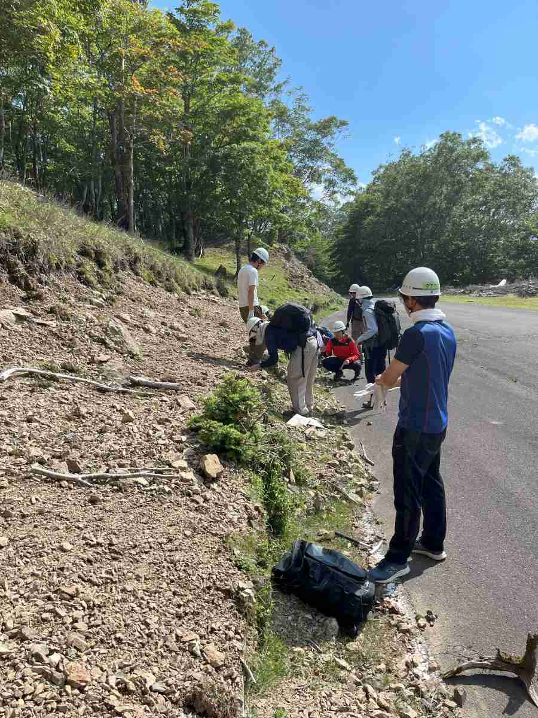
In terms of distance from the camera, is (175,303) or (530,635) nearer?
(530,635)

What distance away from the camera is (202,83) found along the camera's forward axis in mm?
20734

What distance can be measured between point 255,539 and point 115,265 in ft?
23.2

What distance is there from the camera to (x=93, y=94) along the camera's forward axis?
14062mm

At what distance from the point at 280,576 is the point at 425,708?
3.99ft

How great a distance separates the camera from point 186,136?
1844 cm

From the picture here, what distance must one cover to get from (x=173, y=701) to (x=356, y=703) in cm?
113

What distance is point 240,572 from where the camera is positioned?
3.35 meters

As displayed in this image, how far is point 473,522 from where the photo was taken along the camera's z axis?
4.56m

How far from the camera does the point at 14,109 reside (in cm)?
2300

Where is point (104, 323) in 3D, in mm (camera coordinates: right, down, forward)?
(-2456, -522, 6770)

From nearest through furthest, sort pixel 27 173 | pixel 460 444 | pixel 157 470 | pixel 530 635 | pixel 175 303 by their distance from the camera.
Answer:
pixel 530 635
pixel 157 470
pixel 460 444
pixel 175 303
pixel 27 173

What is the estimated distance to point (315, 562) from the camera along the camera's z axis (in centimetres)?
342

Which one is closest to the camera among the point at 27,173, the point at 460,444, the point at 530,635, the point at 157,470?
the point at 530,635

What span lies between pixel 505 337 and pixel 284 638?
47.0 ft

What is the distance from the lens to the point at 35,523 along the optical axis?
3.12 metres

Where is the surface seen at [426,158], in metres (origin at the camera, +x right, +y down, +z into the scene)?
(20.25, -25.78, 58.34)

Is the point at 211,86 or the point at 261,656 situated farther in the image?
the point at 211,86

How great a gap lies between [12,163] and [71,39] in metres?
18.7

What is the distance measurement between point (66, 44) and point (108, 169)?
12678mm

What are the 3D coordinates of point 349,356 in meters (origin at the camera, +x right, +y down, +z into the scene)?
(1.80, -0.06, 10.07)

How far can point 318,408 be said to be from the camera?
8.05 meters
